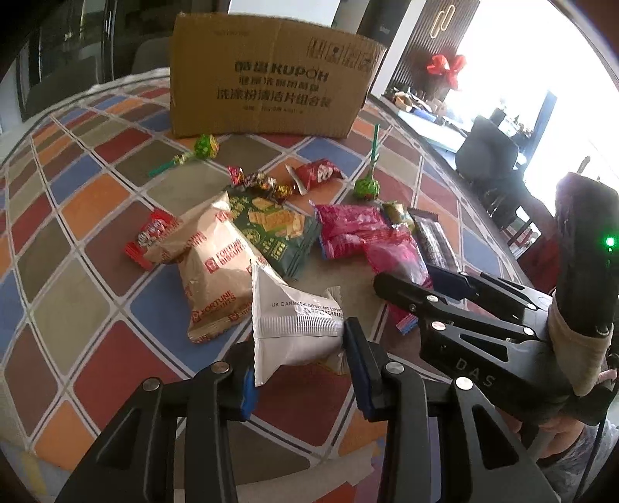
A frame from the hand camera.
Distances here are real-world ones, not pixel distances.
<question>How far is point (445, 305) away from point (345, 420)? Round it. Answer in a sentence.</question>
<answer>Measured in 3D, the distance from point (445, 305) to point (345, 420) is 8 centimeters.</answer>
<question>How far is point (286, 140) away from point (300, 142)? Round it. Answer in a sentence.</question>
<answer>Measured in 3D, the distance from point (286, 140) to point (300, 142) is 2 centimeters.</answer>
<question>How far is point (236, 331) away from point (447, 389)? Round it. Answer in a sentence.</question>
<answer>Measured in 3D, the distance from point (236, 331) to point (447, 389) is 12 centimeters.</answer>
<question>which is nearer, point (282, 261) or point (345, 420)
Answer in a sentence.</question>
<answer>In the comparison between point (282, 261) and point (345, 420), the closer to the camera is point (345, 420).</answer>
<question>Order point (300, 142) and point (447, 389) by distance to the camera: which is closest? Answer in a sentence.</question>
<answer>Of point (300, 142) and point (447, 389), the one in front from the camera's view is point (447, 389).</answer>
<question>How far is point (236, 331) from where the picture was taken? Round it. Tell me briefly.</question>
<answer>From the lens, point (236, 331) is about 14 centimeters away.</answer>
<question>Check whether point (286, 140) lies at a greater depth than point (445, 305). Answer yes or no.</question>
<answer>Yes.</answer>
